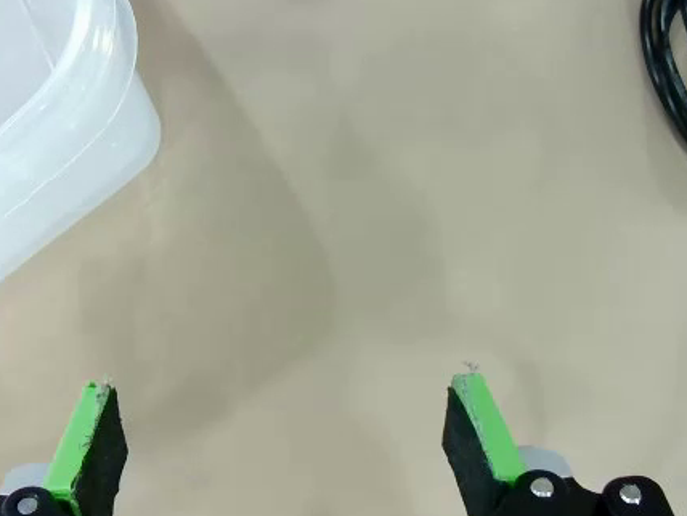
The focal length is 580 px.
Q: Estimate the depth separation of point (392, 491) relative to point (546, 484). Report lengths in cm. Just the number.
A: 13.6
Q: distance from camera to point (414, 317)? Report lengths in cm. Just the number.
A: 24.2
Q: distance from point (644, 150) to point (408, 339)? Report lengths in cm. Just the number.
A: 14.2
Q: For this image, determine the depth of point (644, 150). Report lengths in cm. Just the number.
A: 24.6
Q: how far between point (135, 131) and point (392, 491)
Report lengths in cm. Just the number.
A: 18.3
